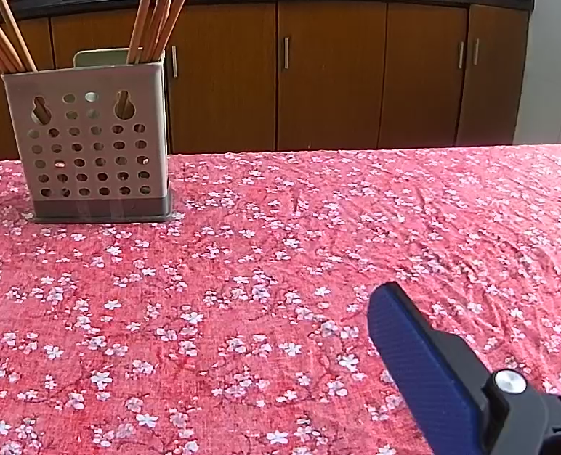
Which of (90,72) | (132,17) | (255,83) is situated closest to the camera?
(90,72)

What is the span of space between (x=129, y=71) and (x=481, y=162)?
0.445 m

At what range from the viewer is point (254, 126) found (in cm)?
157.6

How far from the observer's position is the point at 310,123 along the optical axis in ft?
5.326

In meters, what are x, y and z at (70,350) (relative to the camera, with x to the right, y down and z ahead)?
(-0.126, 0.081, 0.252)

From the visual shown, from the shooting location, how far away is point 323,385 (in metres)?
0.252

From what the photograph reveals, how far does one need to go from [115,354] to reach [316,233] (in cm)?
20.2

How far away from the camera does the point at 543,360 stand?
0.856ft

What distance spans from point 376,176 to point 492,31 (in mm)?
1537

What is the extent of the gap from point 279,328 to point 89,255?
0.536ft

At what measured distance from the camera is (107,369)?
0.245 metres

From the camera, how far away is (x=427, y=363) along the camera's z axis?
90 millimetres

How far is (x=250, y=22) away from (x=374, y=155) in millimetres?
1032

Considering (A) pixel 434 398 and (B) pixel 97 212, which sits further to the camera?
(B) pixel 97 212

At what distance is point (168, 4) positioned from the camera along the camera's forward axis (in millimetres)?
273

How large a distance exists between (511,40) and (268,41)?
109.4 centimetres

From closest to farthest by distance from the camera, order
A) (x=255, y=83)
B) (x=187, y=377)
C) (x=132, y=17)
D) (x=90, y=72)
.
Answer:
(x=187, y=377) < (x=90, y=72) < (x=132, y=17) < (x=255, y=83)

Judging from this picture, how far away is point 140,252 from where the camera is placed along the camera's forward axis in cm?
34.9

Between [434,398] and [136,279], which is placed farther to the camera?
[136,279]

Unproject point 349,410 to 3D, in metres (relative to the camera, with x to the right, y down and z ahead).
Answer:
(0.043, 0.103, 0.237)

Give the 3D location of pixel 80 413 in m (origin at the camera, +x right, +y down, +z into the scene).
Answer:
(-0.103, 0.107, 0.215)

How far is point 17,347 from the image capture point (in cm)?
24.4

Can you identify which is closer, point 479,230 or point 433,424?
point 433,424
